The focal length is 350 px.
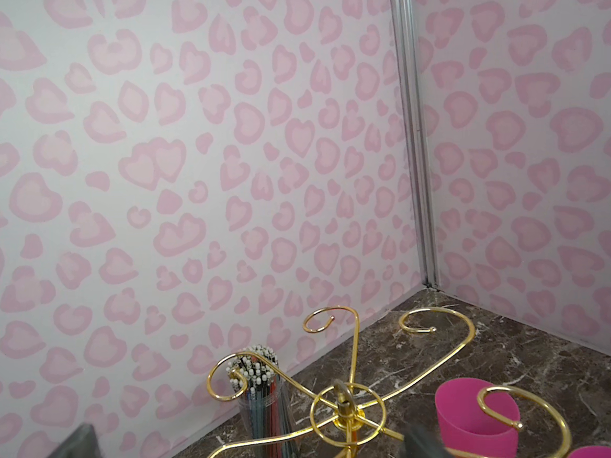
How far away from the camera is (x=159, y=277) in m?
0.61

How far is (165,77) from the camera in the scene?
58.1cm

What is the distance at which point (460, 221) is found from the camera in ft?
3.03

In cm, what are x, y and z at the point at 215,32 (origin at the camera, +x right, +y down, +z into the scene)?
(-16.4, -32.6, 62.1)

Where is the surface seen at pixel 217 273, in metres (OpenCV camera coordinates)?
(-0.179, 0.083, 0.681)

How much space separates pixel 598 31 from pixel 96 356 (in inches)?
37.26

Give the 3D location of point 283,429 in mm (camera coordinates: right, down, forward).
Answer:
(-39, 310, 568)

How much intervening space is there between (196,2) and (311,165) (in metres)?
0.36

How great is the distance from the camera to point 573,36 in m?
0.66

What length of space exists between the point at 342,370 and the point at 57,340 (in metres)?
0.56

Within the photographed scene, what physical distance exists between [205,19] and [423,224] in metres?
0.69

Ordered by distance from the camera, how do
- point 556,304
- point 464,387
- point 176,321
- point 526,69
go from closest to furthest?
point 464,387, point 176,321, point 526,69, point 556,304

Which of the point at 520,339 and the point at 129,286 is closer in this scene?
the point at 129,286

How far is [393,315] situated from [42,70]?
850 mm

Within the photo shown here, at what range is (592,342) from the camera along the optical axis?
0.79 metres

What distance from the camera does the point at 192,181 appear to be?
0.63m

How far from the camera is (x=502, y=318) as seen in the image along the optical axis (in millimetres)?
826

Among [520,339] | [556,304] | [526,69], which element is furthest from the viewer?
[556,304]

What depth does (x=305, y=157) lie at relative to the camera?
76.2cm

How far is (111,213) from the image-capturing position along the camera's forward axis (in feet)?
1.81

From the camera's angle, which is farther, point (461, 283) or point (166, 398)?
point (461, 283)

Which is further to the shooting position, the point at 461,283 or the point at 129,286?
the point at 461,283

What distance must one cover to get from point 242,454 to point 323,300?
35.5 cm
